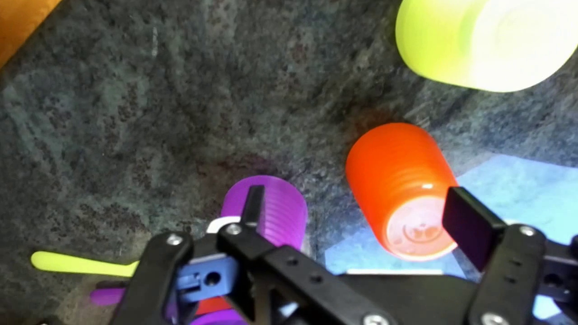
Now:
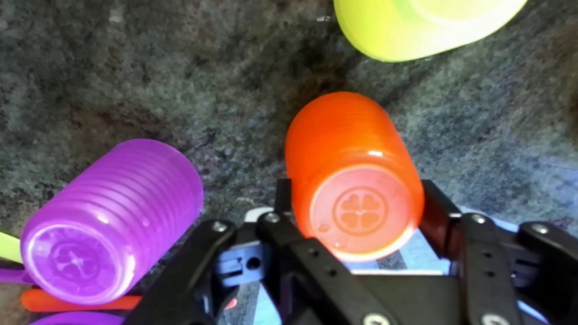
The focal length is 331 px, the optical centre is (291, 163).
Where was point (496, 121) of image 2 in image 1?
[550, 108]
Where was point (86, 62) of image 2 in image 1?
[204, 127]
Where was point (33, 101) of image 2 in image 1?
[167, 163]
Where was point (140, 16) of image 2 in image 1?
[242, 86]
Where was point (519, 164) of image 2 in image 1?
[574, 139]
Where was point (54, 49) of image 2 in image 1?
[179, 123]
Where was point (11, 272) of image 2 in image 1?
hidden
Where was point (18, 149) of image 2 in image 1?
[160, 200]
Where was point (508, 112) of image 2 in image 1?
[560, 99]
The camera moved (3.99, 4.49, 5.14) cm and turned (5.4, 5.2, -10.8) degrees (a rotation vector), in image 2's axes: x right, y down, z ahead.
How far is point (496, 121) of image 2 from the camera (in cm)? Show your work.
In image 1: (550, 108)
Lens distortion: small
With the camera's turn undone = (550, 108) rotated by (-5.4, -5.2, 10.8) degrees = (506, 185)
Parallax in y = 185 − 121 = 64 px
Pixels from centre = 185 − 163 = 22 px
Depth = (focal length × move down − pixels from centre × move ahead) ÷ parallax = (331 × 4.49 − 22 × 5.14) ÷ 64 = (1486.19 − 113.08) ÷ 64 = 1373.11 ÷ 64 = 21.5 cm
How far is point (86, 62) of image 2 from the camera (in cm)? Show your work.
In image 1: (204, 127)
Lens distortion: small
With the camera's turn undone = (204, 127) rotated by (-5.4, -5.2, 10.8) degrees = (178, 139)
Parallax in x = 178 − 86 = 92 px
Pixels from centre = 178 − 291 = -113 px
Depth = (focal length × move right − pixels from centre × move ahead) ÷ parallax = (331 × 3.99 − (-113) × 5.14) ÷ 92 = (1320.69 − (-580.82)) ÷ 92 = 1901.51 ÷ 92 = 20.7 cm
